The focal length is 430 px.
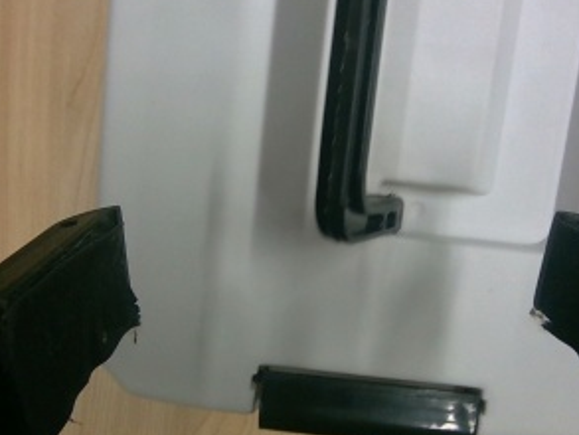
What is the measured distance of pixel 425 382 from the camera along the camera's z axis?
0.13 meters

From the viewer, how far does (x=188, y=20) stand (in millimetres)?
120

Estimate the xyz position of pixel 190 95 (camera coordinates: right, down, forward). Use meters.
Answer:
(-0.028, -0.035, 0.123)

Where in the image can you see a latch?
(368, 416)

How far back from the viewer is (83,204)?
0.27 meters

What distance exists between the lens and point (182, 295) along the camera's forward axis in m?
0.13

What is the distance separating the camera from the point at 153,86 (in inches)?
4.84

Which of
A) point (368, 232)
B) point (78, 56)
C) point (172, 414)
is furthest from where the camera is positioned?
point (172, 414)

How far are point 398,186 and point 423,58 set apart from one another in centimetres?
3.8

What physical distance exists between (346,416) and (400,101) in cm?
9.5

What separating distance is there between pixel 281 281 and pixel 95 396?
9.10 inches

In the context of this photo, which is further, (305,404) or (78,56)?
(78,56)

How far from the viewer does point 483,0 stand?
0.393 feet

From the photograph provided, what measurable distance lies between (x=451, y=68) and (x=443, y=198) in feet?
0.12

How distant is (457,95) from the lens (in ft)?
0.40

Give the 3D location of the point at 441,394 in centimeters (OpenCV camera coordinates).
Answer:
(4.6, 5.3, 12.9)

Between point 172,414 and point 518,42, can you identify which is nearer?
point 518,42

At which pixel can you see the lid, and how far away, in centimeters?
(210, 173), 12.5 centimeters

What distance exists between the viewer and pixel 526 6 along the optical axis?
12.1 cm
